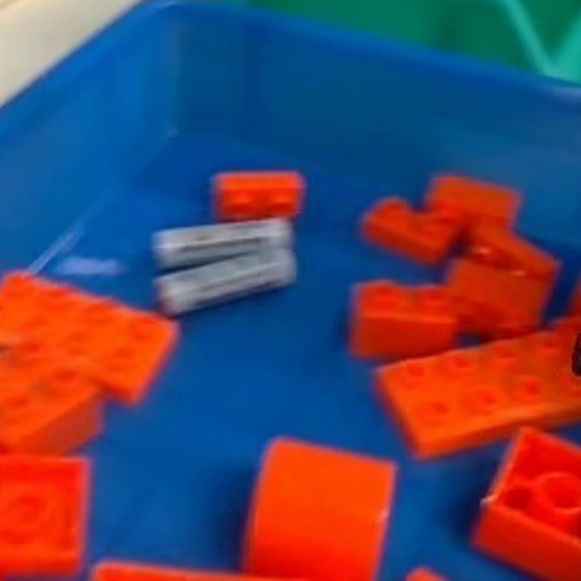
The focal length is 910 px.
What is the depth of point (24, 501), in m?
0.229
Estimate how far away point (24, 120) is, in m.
0.284
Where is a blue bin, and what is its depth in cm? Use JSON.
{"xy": [132, 173], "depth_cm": 35.7}
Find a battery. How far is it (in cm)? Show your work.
Pixel: (182, 246)
Edges: (155, 250), (292, 236)
Size in pixels = sqrt((292 - 155)**2 + (250 - 236)**2) = 138 px
Real size ~ 4.7 cm
Distance = focal length * real size / size in pixels = 910 * 4.7 / 138 = 31.0 cm
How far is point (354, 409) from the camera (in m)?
0.269
